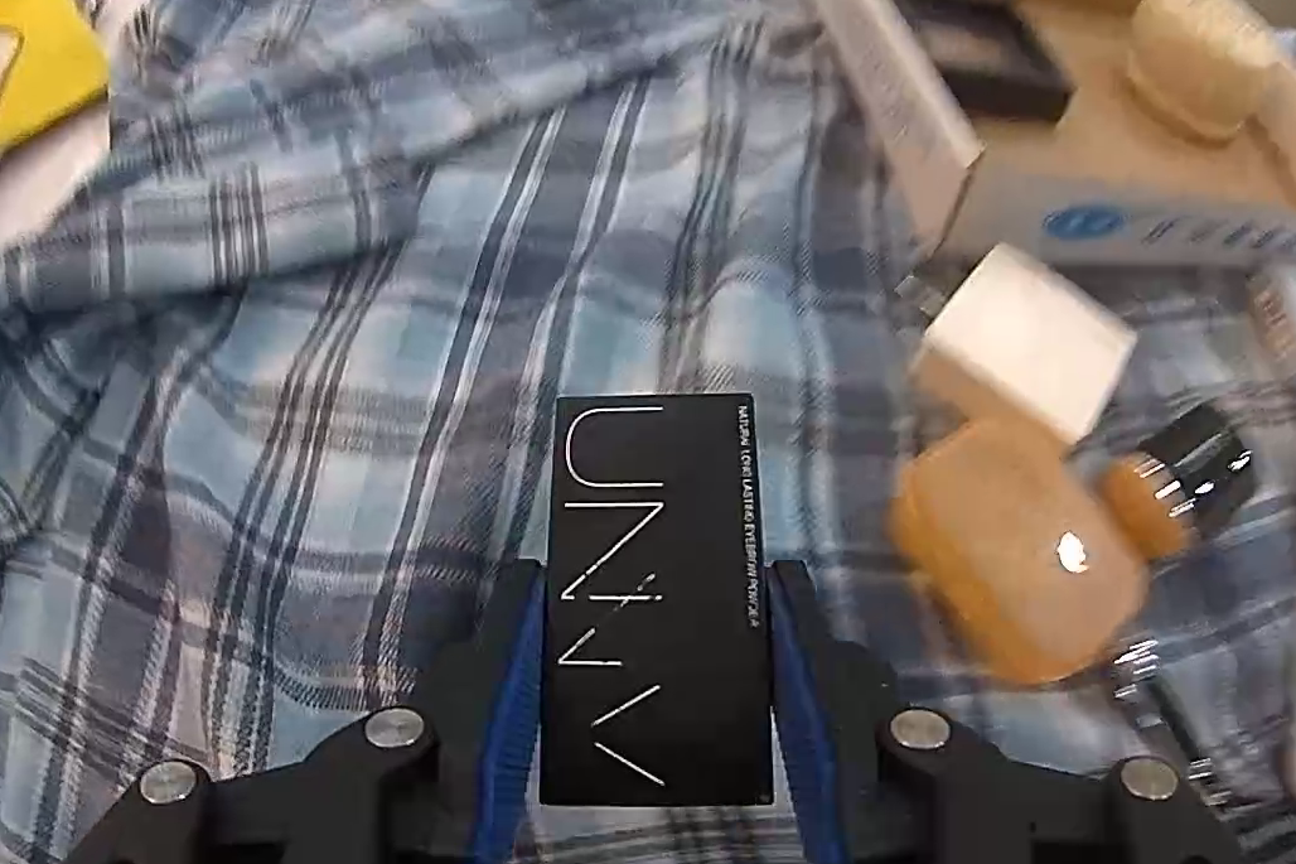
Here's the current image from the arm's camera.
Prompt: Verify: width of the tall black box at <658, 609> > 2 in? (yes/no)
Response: no

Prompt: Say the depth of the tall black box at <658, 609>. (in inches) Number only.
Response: 4.4

